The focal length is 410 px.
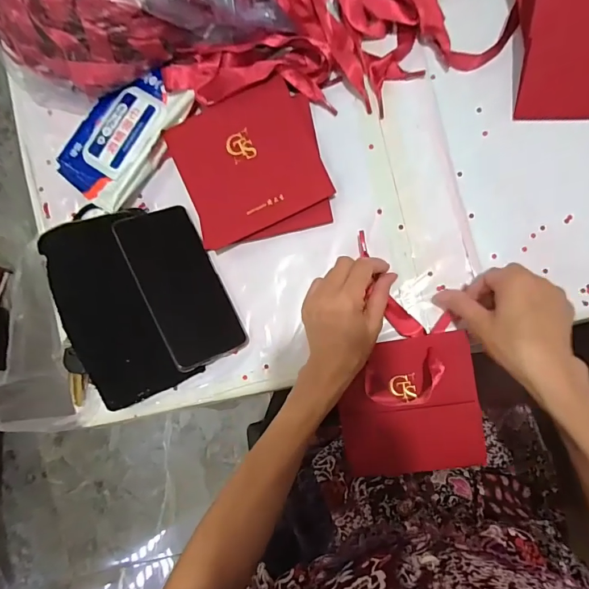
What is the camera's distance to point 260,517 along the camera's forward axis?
1.094 ft

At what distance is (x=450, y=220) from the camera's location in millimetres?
422

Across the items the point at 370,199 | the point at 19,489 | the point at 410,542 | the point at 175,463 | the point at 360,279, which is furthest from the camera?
the point at 19,489

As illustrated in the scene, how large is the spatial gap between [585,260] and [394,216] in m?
0.198

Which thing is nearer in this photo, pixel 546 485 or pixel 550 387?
pixel 550 387

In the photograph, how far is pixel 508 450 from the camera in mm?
465

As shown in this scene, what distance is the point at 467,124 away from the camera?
1.432 feet

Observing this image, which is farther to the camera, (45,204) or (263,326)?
(45,204)

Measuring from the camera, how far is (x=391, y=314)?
0.407 metres

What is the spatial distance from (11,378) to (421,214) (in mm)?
526

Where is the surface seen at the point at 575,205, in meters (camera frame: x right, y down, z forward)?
(0.286, -0.088, 0.407)

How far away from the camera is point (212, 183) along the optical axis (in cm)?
45.0

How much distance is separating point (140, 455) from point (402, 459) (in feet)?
3.729

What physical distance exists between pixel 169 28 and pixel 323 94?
16.1cm

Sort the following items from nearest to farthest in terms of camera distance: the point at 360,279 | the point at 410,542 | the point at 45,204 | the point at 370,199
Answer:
the point at 410,542 → the point at 360,279 → the point at 370,199 → the point at 45,204

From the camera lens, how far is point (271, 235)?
0.445 m

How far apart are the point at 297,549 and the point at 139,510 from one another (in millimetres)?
1179

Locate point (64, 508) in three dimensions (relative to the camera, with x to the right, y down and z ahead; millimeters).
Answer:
(-707, 666, 1230)

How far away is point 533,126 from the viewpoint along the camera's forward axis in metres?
0.427

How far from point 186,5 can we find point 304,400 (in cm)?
38.6

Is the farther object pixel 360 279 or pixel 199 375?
pixel 199 375

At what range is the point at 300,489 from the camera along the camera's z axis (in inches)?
17.82

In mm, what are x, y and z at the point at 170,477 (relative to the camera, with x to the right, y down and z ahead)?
(-385, 577, 1232)
